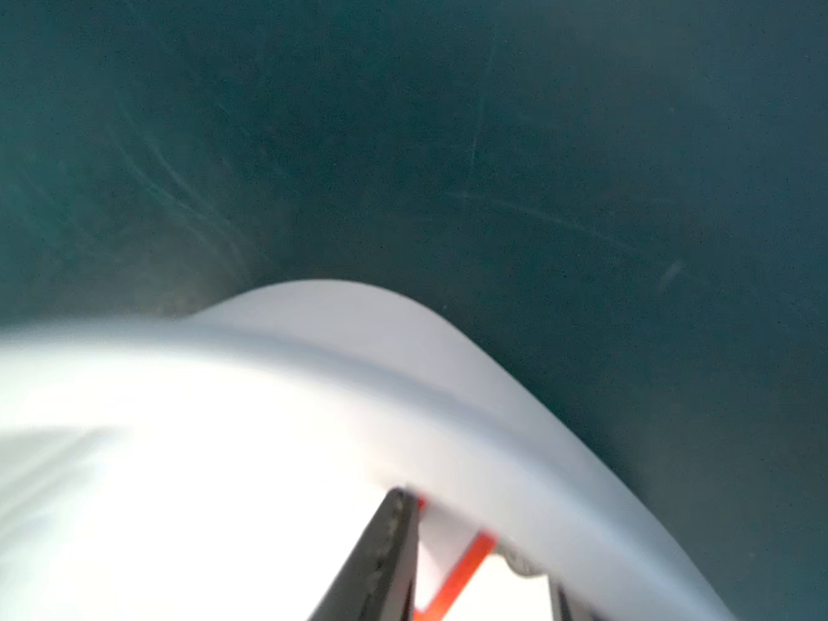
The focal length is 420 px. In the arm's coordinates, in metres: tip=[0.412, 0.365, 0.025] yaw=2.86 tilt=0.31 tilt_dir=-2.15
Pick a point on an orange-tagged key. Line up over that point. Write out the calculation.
Orange-tagged key: at (457, 577)
Spot straight below the gripper: (471, 526)
Offset right in the picture ≈ -0.003 m
Offset up in the picture ≈ -0.013 m
Picture right, in the arm's axes = (cos(yaw), sin(yaw)) = (cos(2.86), sin(2.86)) = (-0.961, 0.278)
Picture up, in the arm's axes = (-sin(yaw), cos(yaw)) = (-0.278, -0.961)
Move = offset right × picture right + offset up × picture up = -0.003 × (-0.961, 0.278) + (-0.013) × (-0.278, -0.961) = (0.006, 0.012) m
New position = tip + move = (0.412, 0.365) + (0.006, 0.012) = (0.418, 0.377) m
Distance to move = √(0.006² + 0.012²) = 0.013 m
Lined up already (within 0.02 m)? 0.013 < 0.02, so yes
